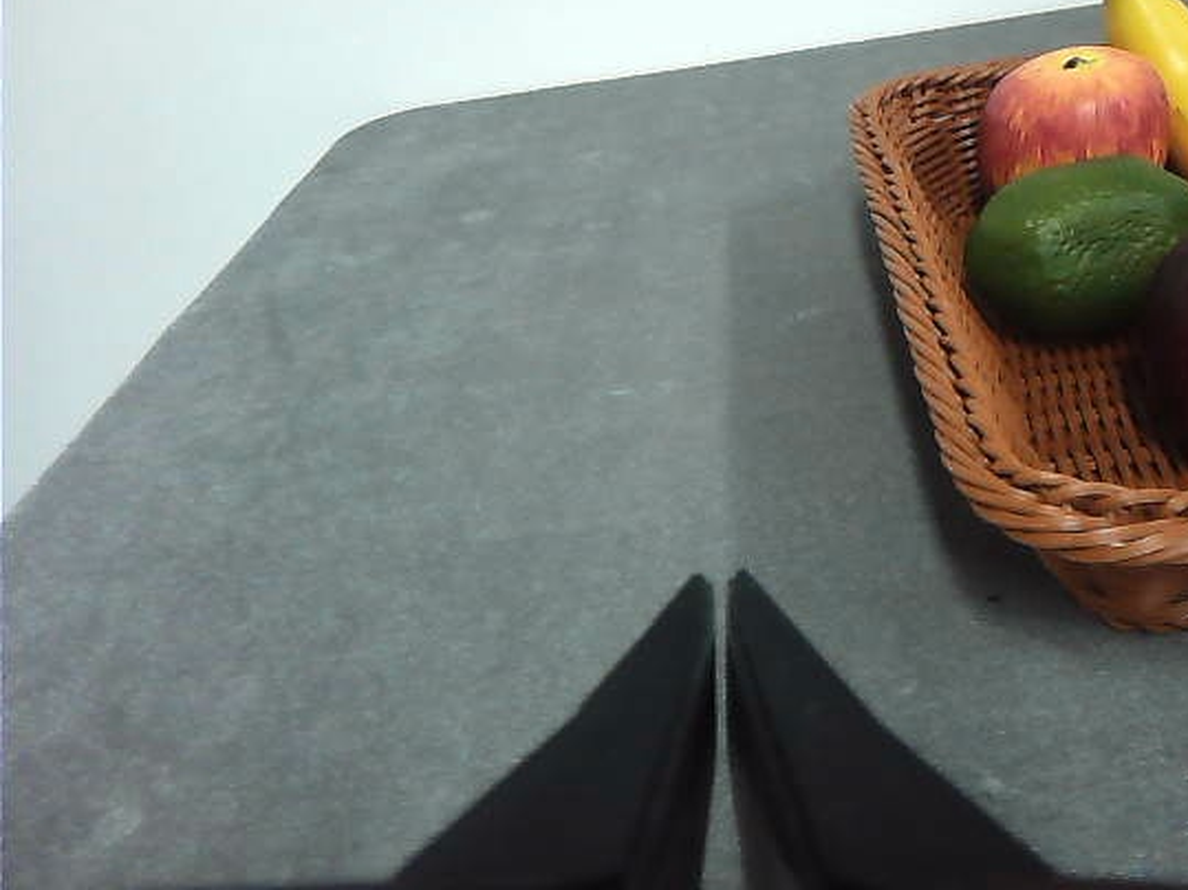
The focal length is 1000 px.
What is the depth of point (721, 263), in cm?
44.9
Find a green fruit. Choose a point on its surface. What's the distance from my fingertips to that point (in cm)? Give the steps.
Where the fingertips would meet: at (729, 603), depth ≈ 12.3 cm
Green fruit: at (1065, 250), depth ≈ 31.1 cm
Ahead = object depth - fingertip depth = 31.1 - 12.3 = 18.8 cm
Right of the fingertips ≈ 10.6 cm
Down from the fingertips ≈ -6.5 cm
Distance = sqrt(ahead^2 + right^2 + down^2) = sqrt(18.8^2 + 10.6^2 + (-6.5)^2) = 22.5 cm
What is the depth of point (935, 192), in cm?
42.6
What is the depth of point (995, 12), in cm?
68.8
